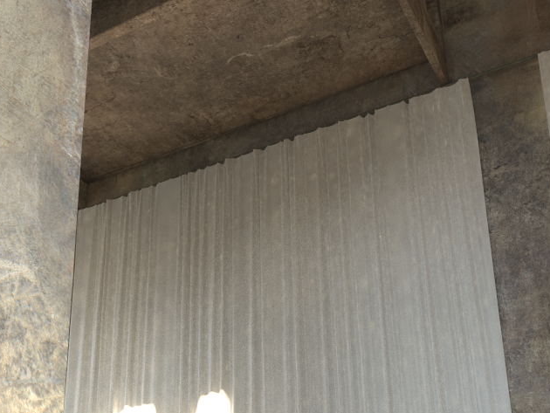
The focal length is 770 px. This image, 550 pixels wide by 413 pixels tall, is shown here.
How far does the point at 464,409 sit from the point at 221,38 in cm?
659

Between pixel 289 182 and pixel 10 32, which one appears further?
pixel 289 182

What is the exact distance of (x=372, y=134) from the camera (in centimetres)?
1275

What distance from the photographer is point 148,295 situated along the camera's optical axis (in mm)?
13463

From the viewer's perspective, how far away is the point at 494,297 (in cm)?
1056

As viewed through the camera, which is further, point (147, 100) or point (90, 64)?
point (147, 100)

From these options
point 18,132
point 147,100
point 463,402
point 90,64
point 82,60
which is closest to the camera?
point 18,132

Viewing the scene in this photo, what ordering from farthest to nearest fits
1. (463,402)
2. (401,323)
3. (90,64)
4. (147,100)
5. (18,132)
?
1. (147,100)
2. (90,64)
3. (401,323)
4. (463,402)
5. (18,132)

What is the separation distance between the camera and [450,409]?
10.1 meters

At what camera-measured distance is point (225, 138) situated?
14437mm

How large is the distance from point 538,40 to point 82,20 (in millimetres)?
9720

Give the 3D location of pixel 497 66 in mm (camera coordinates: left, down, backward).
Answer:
(-3308, -2024, -12350)

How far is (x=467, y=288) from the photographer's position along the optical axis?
10.8 metres

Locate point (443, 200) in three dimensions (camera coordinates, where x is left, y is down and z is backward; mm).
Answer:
(-2432, -62, -11544)

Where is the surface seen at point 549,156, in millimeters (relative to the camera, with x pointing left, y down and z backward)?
(-3810, -647, -11287)

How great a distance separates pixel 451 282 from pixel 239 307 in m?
3.45

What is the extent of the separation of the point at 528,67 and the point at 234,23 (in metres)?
4.37

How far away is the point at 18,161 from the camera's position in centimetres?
317

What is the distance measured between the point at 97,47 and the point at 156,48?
0.92 m

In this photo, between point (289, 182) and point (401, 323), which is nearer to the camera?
point (401, 323)

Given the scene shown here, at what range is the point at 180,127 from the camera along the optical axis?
14.2m

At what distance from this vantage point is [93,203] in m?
15.4

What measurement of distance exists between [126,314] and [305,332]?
3670 mm
